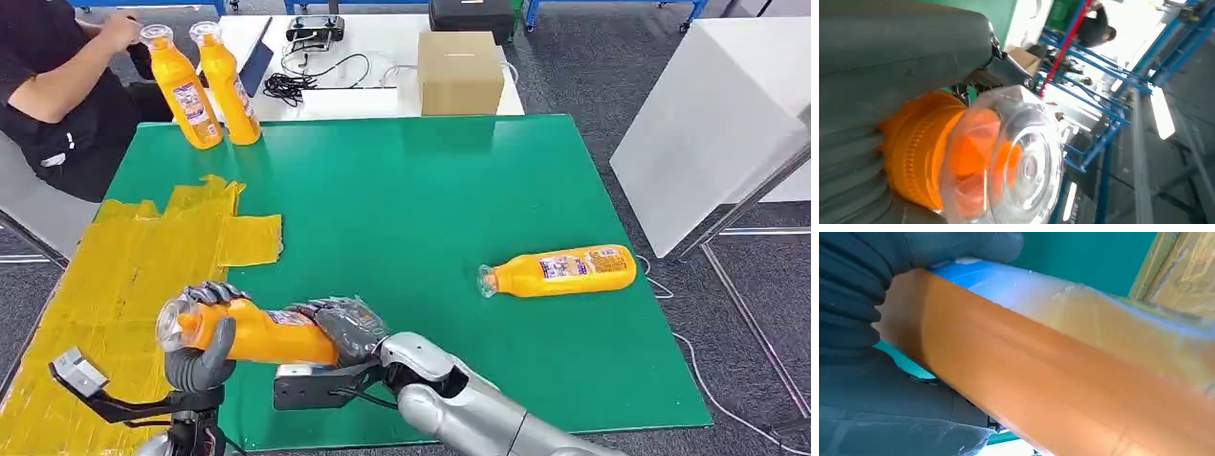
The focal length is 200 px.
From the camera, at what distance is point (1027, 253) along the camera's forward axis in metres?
0.221

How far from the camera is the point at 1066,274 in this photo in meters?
0.250

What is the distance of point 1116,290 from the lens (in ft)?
0.924

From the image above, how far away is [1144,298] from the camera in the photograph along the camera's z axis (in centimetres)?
30.1
